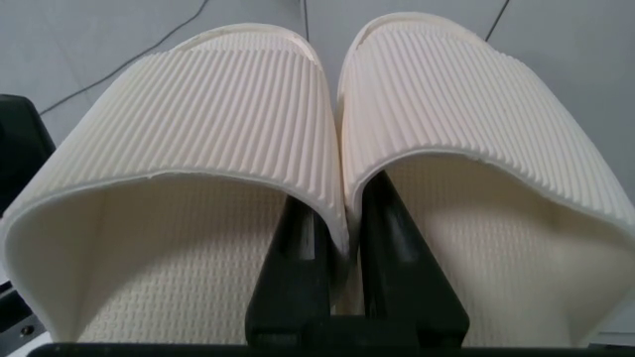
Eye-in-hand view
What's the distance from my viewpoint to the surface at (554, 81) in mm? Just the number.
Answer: 401
